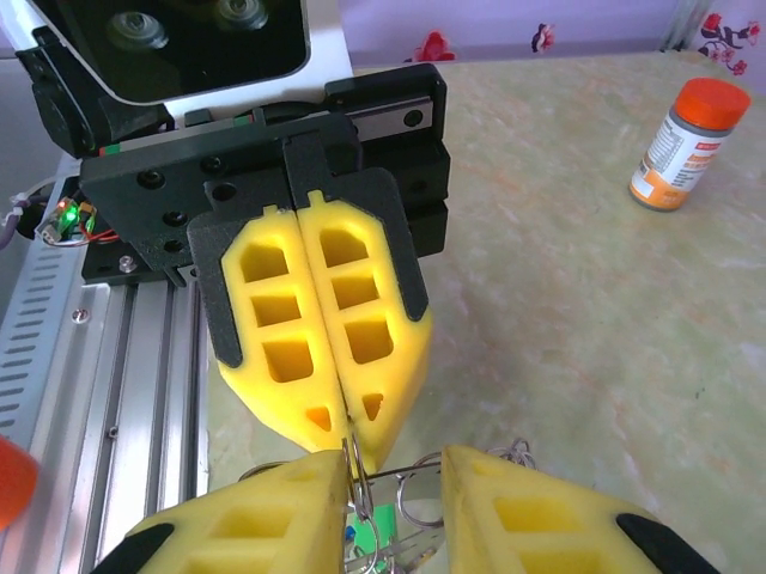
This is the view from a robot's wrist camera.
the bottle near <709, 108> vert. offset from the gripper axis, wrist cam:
4.8 centimetres up
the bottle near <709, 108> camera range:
36.9 centimetres
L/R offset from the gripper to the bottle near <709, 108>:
25.7 centimetres to the right
